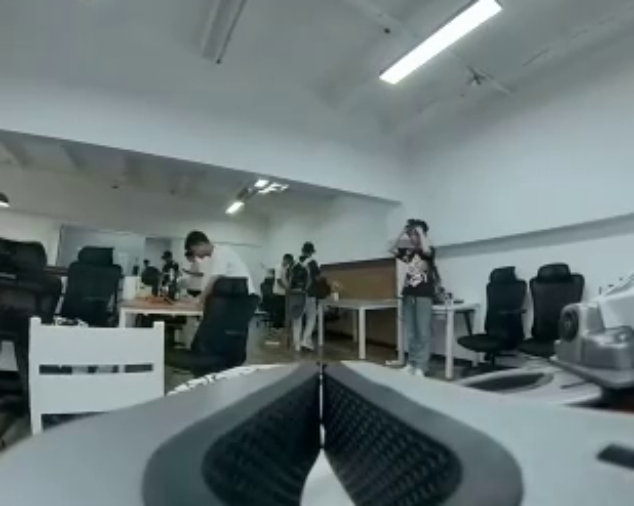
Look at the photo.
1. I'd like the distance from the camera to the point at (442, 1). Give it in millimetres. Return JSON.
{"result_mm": 2056}
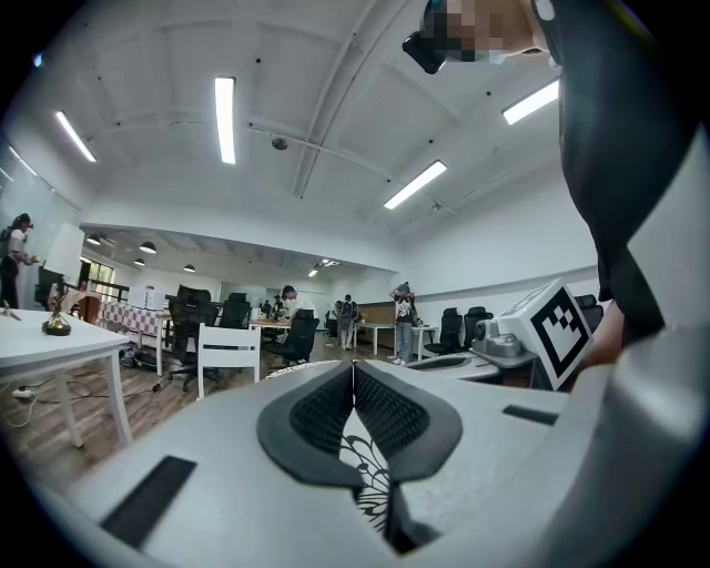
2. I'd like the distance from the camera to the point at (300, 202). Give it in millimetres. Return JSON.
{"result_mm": 3307}
